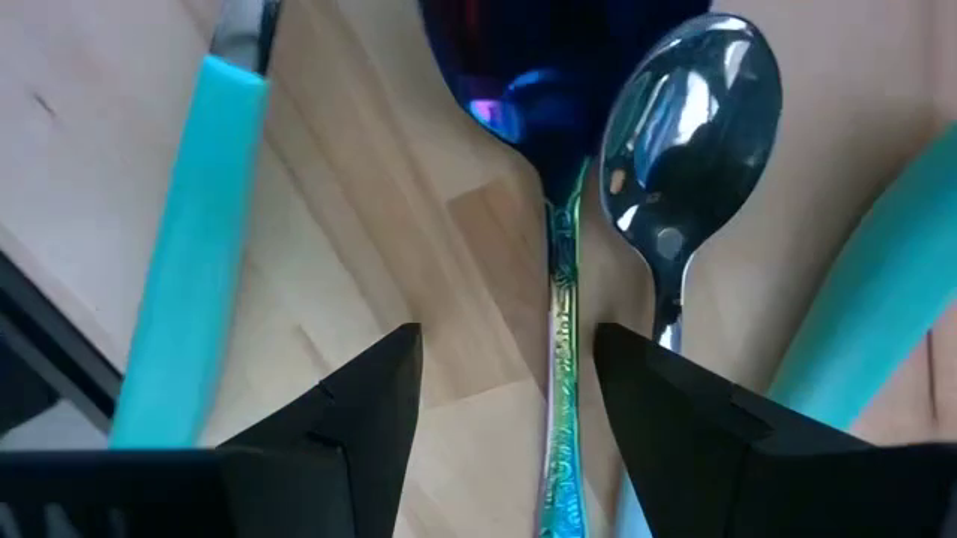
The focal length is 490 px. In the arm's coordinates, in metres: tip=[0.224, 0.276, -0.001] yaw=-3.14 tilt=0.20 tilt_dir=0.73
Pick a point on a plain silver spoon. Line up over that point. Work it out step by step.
Plain silver spoon: at (681, 135)
Where the gripper would land: (524, 352)
Offset right in the image ≈ 0.024 m
Offset up in the image ≈ 0.050 m
Image right, in the arm's axes = (cos(yaw), sin(yaw)) = (cos(-3.14), sin(-3.14)) = (-1.000, -0.002)
Image up, in the arm's axes = (-sin(yaw), cos(yaw)) = (0.002, -1.000)
Move = offset right × image right + offset up × image up = 0.024 × (-1.000, -0.002) + 0.050 × (0.002, -1.000) = (-0.024, -0.050) m
Target = tip + move = (0.224, 0.276) + (-0.024, -0.050) = (0.200, 0.226) m
Distance to move = √((-0.024)² + (-0.050)²) = 0.055 m
Already lined up (within 0.02 m)? 0.055 ≥ 0.02, so no
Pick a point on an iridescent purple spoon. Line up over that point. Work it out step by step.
Iridescent purple spoon: at (557, 269)
Where the gripper would land: (524, 352)
Offset right in the image ≈ 0.006 m
Offset up in the image ≈ 0.022 m
Image right, in the arm's axes = (cos(yaw), sin(yaw)) = (cos(-3.14), sin(-3.14)) = (-1.000, -0.002)
Image up, in the arm's axes = (-sin(yaw), cos(yaw)) = (0.002, -1.000)
Move = offset right × image right + offset up × image up = 0.006 × (-1.000, -0.002) + 0.022 × (0.002, -1.000) = (-0.006, -0.022) m
Target = tip + move = (0.224, 0.276) + (-0.006, -0.022) = (0.218, 0.254) m
Distance to move = √((-0.006)² + (-0.022)²) = 0.023 m
Already lined up (within 0.02 m)? 0.023 ≥ 0.02, so no
